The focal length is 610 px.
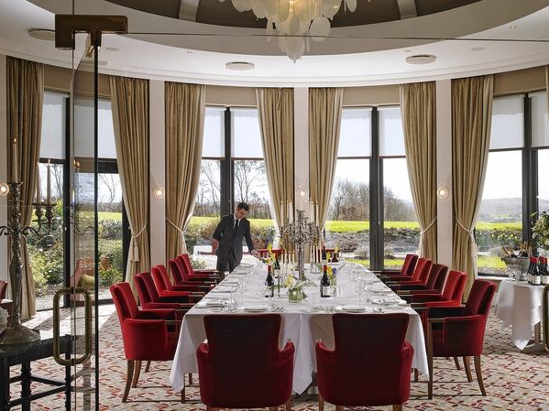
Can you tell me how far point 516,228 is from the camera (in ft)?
31.5

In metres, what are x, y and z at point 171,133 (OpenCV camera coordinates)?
(-1.70, -1.20, 10.23)

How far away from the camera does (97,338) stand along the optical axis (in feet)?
10.3

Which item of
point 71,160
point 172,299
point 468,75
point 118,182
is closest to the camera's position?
point 71,160

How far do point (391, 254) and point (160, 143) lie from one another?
4.39 metres

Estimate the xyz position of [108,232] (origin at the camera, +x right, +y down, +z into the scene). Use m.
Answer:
(-0.91, 0.15, 3.41)

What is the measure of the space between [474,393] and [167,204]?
21.2ft

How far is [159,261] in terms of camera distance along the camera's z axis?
33.5 feet

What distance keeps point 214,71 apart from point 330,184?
2.70 metres

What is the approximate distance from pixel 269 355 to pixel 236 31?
17.3 ft

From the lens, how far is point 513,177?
963 cm

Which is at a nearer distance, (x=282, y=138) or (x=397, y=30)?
(x=397, y=30)

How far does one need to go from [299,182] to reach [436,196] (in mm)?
2324

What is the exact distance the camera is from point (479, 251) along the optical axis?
388 inches

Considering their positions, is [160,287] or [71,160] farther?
[160,287]

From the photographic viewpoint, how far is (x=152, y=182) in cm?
1011

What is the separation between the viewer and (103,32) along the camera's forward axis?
3.14m

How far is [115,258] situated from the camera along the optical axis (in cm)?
407

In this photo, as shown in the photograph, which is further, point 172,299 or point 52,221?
point 172,299

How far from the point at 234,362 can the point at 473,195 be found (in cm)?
689

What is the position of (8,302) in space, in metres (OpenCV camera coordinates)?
(-2.81, 1.03, 6.61)

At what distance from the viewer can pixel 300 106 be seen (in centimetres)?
1046

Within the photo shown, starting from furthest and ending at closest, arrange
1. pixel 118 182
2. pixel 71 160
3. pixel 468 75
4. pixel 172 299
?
pixel 468 75 → pixel 172 299 → pixel 118 182 → pixel 71 160
